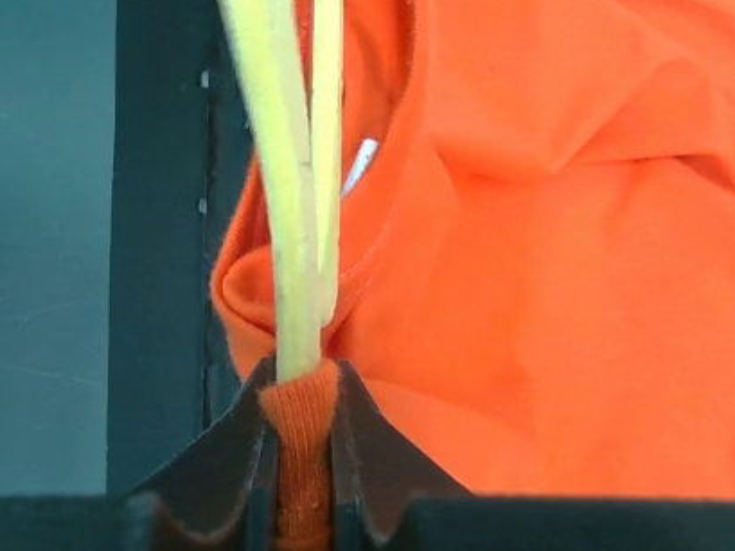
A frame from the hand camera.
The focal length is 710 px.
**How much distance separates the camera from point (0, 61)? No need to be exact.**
Its depth is about 16 in.

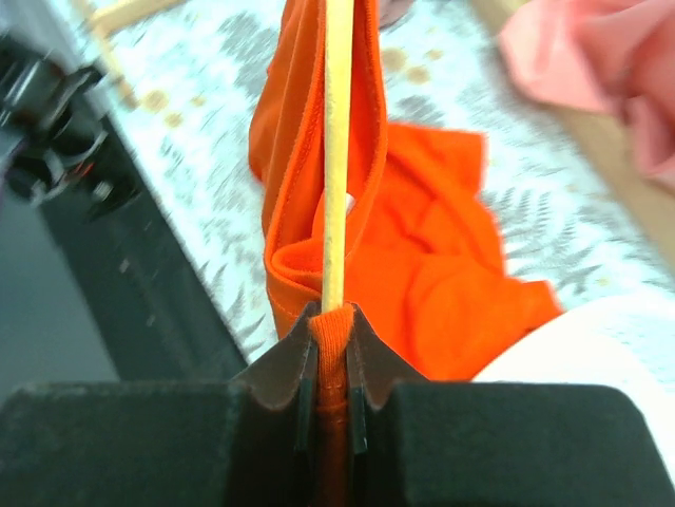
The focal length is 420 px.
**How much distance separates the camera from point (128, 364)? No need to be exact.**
Its depth is about 17 in.

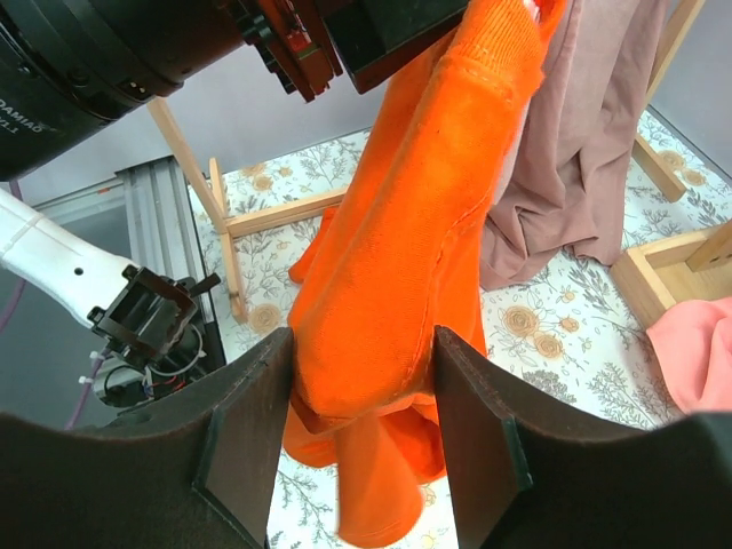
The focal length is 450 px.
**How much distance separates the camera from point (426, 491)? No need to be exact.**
Its depth is about 17 in.

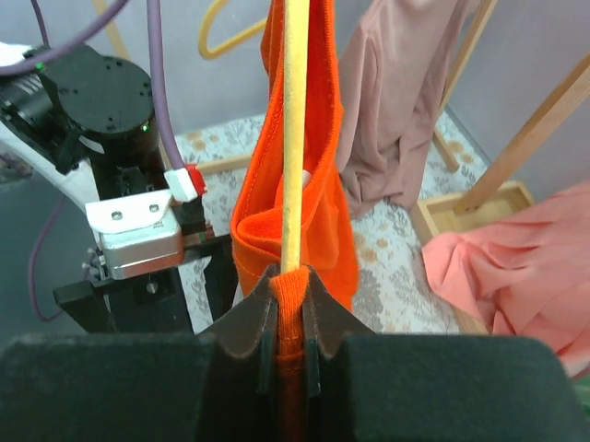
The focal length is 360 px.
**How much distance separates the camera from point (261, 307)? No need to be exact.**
Its depth is about 4 in.

